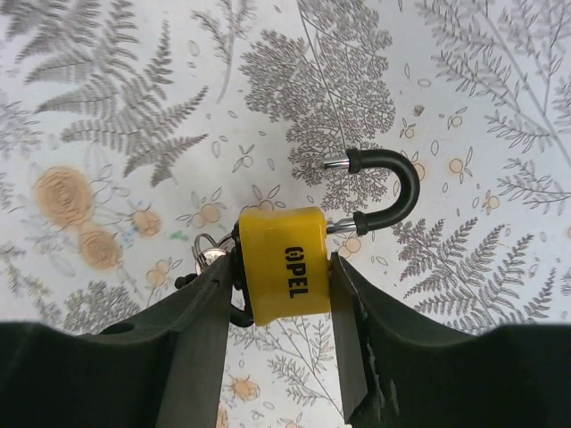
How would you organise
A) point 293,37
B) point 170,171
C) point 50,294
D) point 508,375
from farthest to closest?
1. point 50,294
2. point 170,171
3. point 293,37
4. point 508,375

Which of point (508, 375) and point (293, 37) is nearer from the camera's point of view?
point (508, 375)

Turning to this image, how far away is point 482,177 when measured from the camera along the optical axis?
214mm

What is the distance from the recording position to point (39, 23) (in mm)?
207

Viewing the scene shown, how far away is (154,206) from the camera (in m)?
0.228

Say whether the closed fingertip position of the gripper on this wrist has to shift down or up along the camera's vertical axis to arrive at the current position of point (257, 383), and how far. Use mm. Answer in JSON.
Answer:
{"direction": "down", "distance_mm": 102}

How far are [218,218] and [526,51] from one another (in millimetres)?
207

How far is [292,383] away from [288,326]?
0.151 feet

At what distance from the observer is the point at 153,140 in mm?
219

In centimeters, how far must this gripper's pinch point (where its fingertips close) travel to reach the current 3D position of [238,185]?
8.8

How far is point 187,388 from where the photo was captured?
7.8cm

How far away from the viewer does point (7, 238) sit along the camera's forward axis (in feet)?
0.782

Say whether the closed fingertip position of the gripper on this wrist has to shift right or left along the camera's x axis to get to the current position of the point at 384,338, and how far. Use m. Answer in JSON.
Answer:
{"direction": "right", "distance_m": 0.021}

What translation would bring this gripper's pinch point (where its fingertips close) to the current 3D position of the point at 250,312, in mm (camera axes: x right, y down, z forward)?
(-14, 21, 0)

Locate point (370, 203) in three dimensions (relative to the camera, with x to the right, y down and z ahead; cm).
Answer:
(5.3, -0.9, 22.1)

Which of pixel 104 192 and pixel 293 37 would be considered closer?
pixel 293 37

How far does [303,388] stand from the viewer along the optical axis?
25.3 cm

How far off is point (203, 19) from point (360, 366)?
202 mm

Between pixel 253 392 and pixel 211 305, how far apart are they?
0.611ft

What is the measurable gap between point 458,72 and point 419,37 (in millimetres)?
30

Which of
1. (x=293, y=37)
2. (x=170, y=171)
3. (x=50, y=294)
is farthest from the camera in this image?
(x=50, y=294)

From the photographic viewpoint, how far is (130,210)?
230mm

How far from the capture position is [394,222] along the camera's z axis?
0.150 meters

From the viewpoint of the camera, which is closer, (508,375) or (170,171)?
(508,375)

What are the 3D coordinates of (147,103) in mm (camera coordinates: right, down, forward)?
(-85, -70, 214)

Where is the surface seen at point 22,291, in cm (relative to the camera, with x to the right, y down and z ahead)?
(-18.7, 5.2, 24.7)
